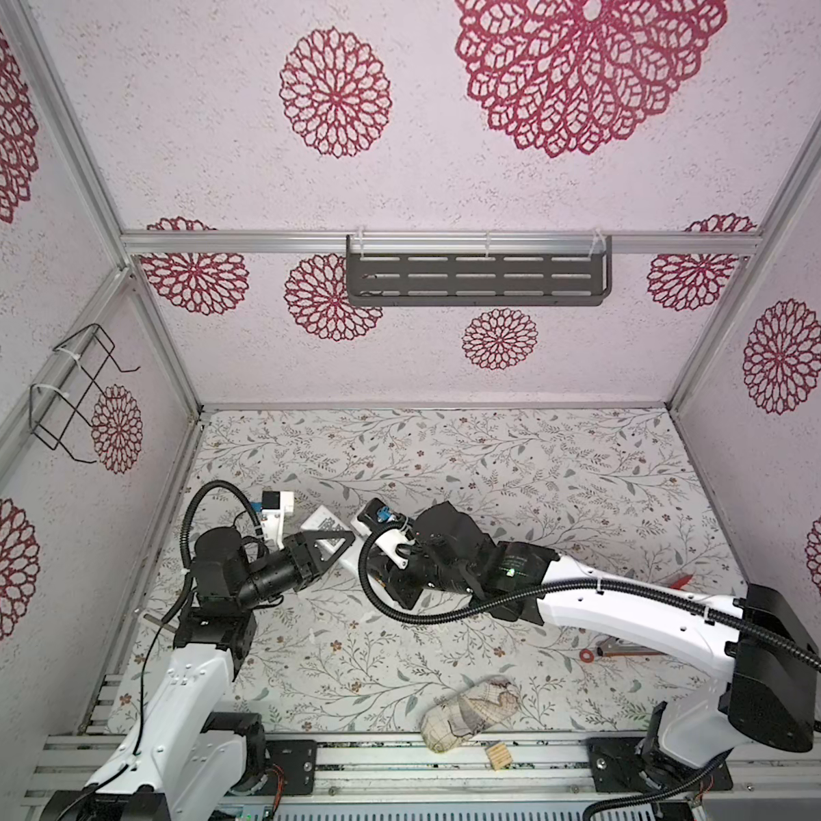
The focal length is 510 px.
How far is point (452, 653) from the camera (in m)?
0.862
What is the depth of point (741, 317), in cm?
104.5
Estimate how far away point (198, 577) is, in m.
0.606
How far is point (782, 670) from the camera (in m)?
0.425
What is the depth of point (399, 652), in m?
0.863
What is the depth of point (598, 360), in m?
1.194
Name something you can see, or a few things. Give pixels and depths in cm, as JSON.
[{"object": "crumpled patterned cloth", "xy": [480, 705], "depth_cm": 77.7}]
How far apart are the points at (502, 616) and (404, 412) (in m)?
0.739
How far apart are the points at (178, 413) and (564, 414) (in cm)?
93.5
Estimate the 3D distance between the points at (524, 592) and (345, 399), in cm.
83.6
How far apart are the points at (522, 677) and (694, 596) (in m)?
0.445
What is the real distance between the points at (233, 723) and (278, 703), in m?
0.159
